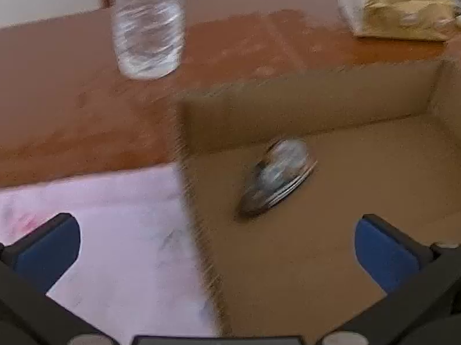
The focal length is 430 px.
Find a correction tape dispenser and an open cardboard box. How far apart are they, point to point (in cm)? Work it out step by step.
Correction tape dispenser: at (276, 179), depth ≈ 30.6 cm
Open cardboard box: at (314, 87), depth ≈ 32.8 cm
Gap across the image ≈ 7.5 cm
Depth gap = 32.8 - 30.6 = 2.2 cm
Straight-line distance = sqrt(gap across the image^2 + depth gap^2) = sqrt(7.5^2 + 2.2^2) = 7.8 cm
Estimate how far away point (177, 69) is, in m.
0.451
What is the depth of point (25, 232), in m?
0.288
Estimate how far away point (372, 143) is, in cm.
35.2
